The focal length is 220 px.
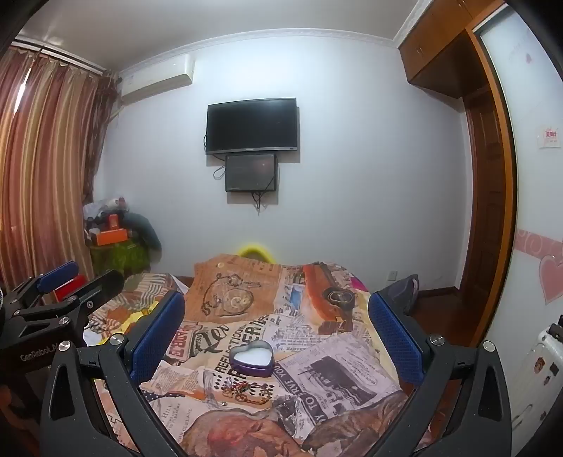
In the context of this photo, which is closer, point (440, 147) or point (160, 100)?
point (440, 147)

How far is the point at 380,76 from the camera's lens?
1.371 m

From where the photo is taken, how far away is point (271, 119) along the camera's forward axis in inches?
58.67

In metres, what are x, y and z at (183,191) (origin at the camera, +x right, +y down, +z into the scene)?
(-0.771, -0.353, 1.717)

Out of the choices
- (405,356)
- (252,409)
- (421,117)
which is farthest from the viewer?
(421,117)

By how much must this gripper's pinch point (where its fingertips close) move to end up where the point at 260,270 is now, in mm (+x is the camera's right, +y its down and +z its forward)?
(-68, 150, 927)

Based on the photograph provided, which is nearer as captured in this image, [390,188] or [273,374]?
[273,374]

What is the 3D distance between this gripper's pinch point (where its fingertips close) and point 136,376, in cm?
9.2

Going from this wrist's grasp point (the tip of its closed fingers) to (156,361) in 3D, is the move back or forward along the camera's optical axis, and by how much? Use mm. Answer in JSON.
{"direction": "back", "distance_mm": 57}

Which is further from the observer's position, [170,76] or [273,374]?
[170,76]

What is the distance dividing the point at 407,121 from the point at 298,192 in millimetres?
1179

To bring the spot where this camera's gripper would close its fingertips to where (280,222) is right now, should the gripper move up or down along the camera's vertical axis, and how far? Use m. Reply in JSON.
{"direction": "up", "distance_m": 0.113}

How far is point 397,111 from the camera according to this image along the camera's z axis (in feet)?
4.670

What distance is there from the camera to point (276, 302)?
0.778 metres

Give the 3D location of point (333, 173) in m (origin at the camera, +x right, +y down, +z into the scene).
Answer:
(0.454, -0.456, 1.585)

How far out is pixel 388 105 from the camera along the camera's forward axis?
4.670 ft

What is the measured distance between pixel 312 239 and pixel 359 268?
1.560 ft

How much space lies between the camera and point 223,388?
1.080 ft

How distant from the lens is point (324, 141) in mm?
1547

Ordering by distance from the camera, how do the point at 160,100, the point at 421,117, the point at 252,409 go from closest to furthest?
1. the point at 252,409
2. the point at 421,117
3. the point at 160,100

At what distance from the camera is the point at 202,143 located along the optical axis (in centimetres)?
163.7

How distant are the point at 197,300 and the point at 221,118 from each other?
137.3cm

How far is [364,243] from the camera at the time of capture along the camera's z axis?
1.665 meters

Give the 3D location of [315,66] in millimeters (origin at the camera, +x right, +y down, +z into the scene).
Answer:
(347, -1407, 1425)

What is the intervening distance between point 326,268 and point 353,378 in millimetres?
691

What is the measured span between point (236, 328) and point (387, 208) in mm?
1515

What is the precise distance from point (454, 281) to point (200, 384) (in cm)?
241.5
